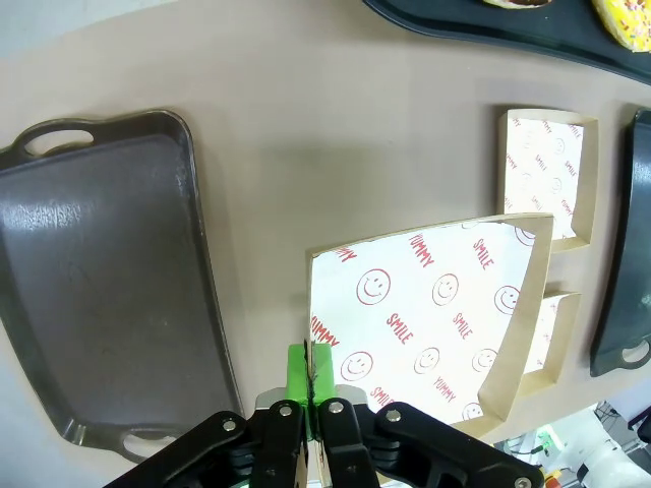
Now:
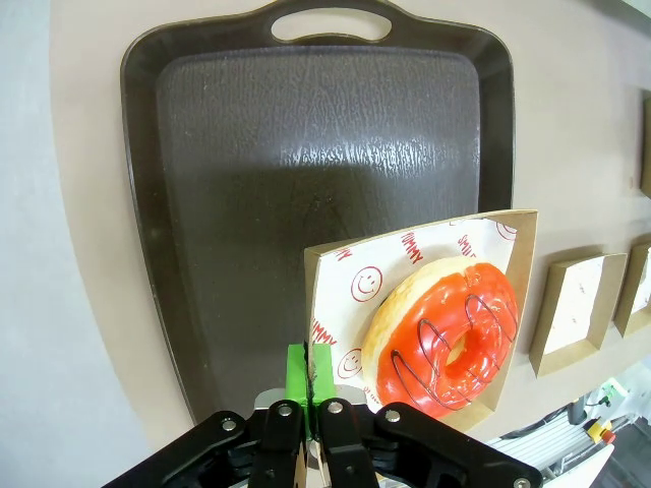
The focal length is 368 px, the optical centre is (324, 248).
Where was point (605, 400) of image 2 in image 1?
[542, 449]
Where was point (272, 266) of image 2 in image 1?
[60, 307]
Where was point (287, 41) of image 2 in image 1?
[41, 155]
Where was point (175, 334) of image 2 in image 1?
[19, 344]
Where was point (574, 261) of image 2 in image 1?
hidden
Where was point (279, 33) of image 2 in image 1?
[38, 149]
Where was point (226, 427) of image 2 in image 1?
on the gripper
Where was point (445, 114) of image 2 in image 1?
[151, 192]
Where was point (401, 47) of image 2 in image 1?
[109, 143]
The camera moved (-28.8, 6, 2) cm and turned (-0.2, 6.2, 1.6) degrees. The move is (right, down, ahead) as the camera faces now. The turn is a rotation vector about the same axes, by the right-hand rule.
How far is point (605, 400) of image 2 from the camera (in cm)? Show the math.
Same point in image 1: (542, 449)
Lens distortion: too large to triangulate
Depth by eye ≈ 70.9 cm
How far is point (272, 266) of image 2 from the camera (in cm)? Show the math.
Same point in image 1: (60, 307)
Lens distortion: too large to triangulate
Depth by eye ≈ 28.2 cm
